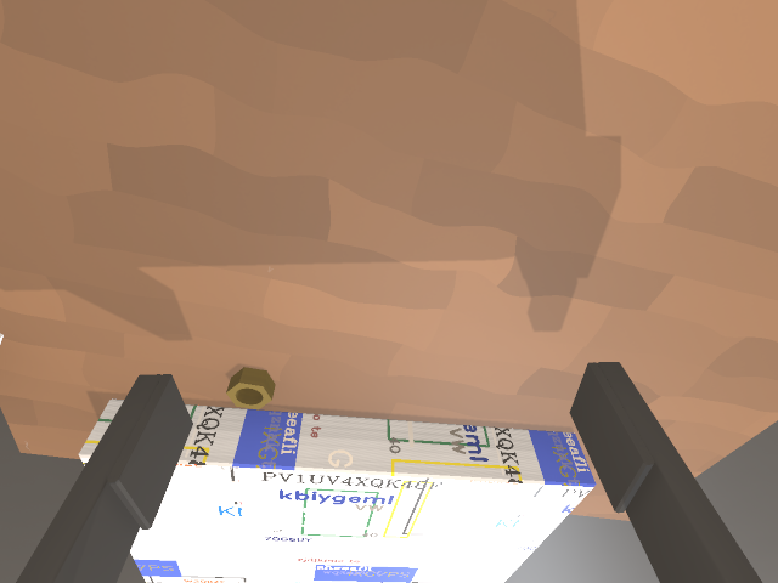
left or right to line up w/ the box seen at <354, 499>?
Left.

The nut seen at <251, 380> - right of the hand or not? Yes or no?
No.

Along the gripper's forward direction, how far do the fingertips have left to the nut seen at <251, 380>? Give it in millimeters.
21 millimeters.

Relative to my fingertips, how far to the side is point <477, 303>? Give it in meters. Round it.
Right: 0.03 meters.

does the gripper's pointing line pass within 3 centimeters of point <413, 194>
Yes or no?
No.

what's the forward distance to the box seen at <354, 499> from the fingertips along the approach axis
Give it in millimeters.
7 millimeters.

